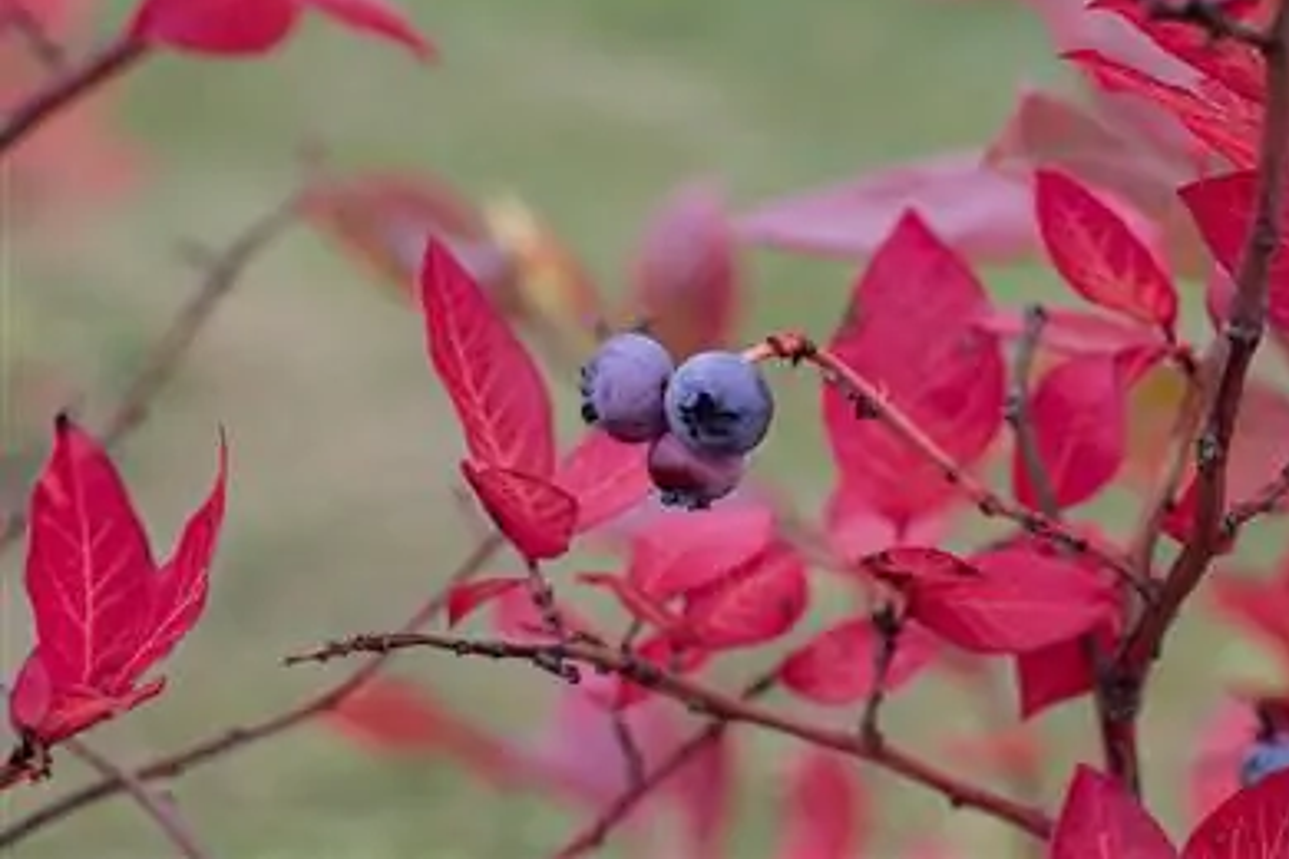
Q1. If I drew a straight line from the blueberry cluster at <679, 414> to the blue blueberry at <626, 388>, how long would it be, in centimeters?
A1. I get 1.1 centimeters.

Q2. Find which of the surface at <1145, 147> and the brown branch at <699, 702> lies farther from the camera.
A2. The surface at <1145, 147> is farther.

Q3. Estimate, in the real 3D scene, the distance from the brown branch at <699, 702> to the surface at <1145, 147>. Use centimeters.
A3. Around 11.8 centimeters, point to point.

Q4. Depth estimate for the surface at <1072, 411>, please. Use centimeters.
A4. Depth: 52.6 centimeters.

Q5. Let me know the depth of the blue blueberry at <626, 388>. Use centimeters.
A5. 44.1 centimeters or so.

